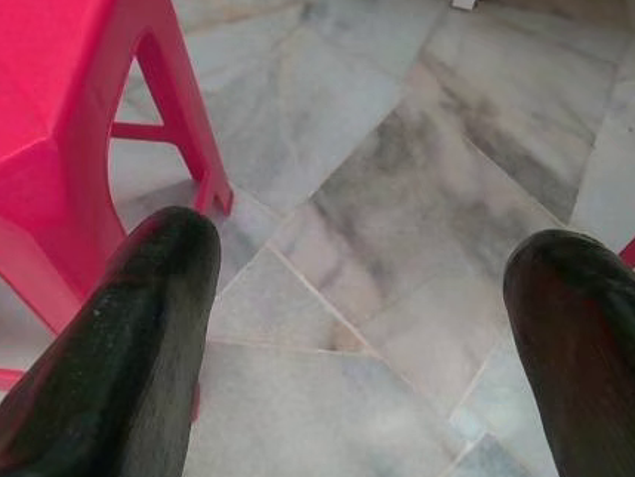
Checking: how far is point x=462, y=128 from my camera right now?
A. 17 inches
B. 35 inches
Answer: B.
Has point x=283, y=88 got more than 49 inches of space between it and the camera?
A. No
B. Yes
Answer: A.
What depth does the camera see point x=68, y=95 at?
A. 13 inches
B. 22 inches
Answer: A.
